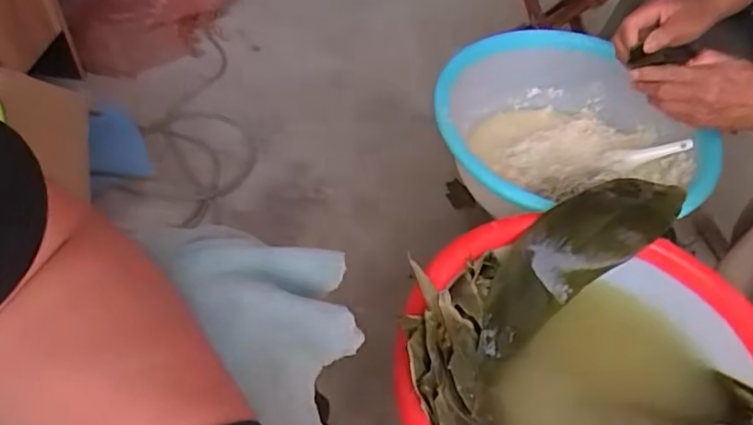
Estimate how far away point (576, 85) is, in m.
0.752
